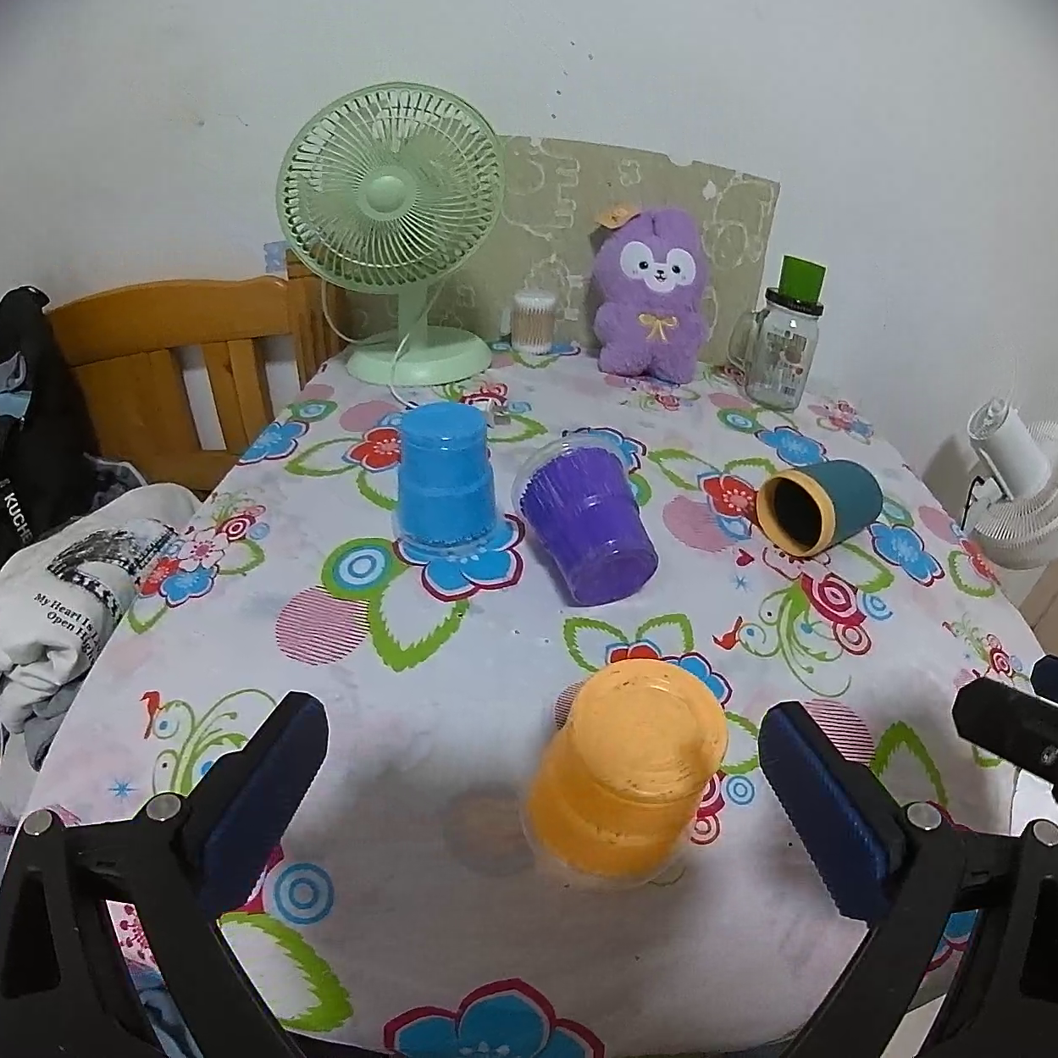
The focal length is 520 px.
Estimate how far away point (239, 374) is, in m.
0.647
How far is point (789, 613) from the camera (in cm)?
30.7
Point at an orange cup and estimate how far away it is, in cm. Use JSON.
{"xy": [624, 792], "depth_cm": 14.2}
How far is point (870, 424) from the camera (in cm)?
58.7
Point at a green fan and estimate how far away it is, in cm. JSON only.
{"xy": [396, 229], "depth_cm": 39.0}
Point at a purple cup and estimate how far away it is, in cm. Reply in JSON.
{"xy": [590, 521], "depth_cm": 28.1}
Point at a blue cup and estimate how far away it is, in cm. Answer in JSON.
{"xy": [446, 479], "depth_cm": 30.4}
